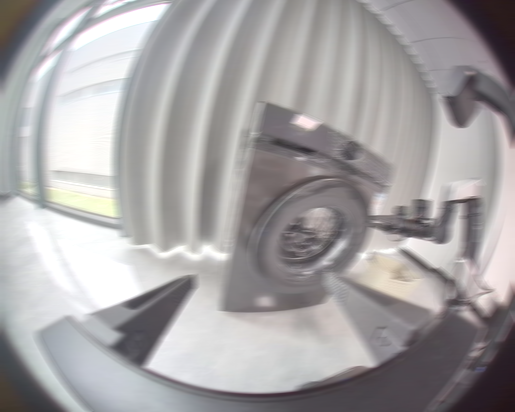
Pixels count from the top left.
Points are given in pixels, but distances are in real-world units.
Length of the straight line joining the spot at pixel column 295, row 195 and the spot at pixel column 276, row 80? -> Roughly 70.3 centimetres.
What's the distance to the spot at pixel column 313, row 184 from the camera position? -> Looks like 35.7 centimetres.
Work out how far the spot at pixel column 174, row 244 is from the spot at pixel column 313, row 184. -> The distance is about 89.7 centimetres.
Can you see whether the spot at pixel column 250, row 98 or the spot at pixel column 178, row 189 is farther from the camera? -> I'd go with the spot at pixel column 178, row 189.
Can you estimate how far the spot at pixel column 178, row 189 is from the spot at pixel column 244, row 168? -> The distance is about 54.0 centimetres.
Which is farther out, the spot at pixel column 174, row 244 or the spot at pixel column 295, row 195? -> The spot at pixel column 174, row 244, it's more distant.
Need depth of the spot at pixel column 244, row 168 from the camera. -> It's about 36.2 centimetres away.
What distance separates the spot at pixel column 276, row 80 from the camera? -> It's 60.1 centimetres away.
